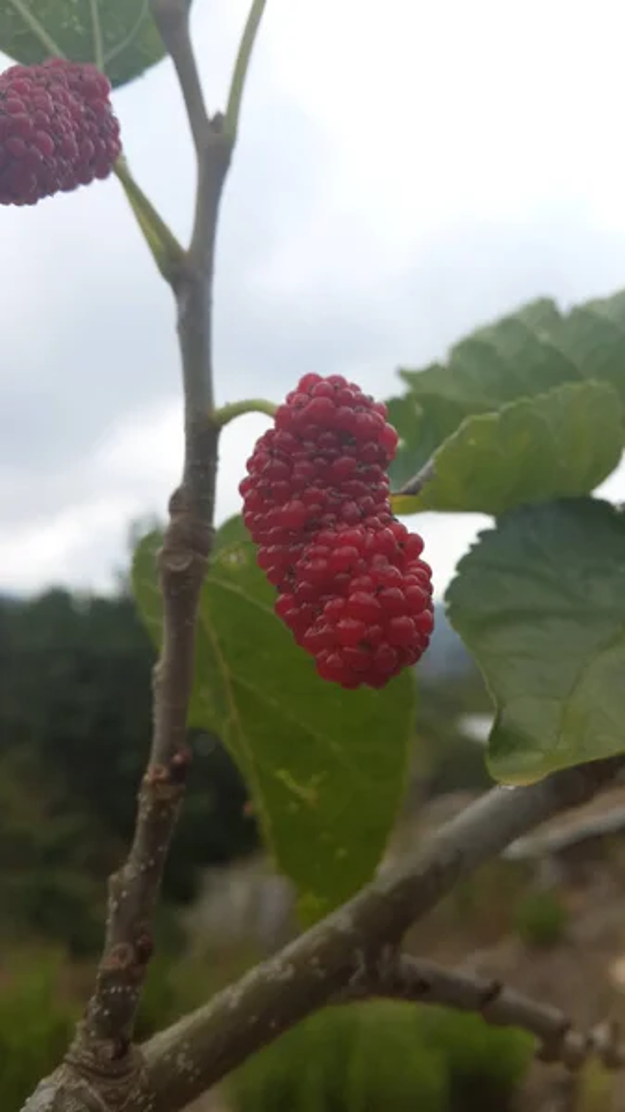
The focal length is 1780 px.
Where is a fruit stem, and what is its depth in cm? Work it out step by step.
Location: (151, 225)
Edge pixels: (117, 160), (175, 273)
Size in pixels = sqrt((175 - 117)^2 + (273 - 160)^2) = 127 px
Actual size: about 1.4 cm
Depth = focal length * actual size / size in pixels = 1780 * 1.4 / 127 = 19.6 cm
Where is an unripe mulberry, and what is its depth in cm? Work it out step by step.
Location: (336, 534)
Edge pixels: (303, 379), (373, 686)
Size in pixels = sqrt((373 - 303)^2 + (686 - 379)^2) = 315 px
Actual size: about 3.0 cm
Depth = focal length * actual size / size in pixels = 1780 * 3.0 / 315 = 17.0 cm
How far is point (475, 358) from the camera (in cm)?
25.4
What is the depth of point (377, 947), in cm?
21.1
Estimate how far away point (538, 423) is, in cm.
21.0
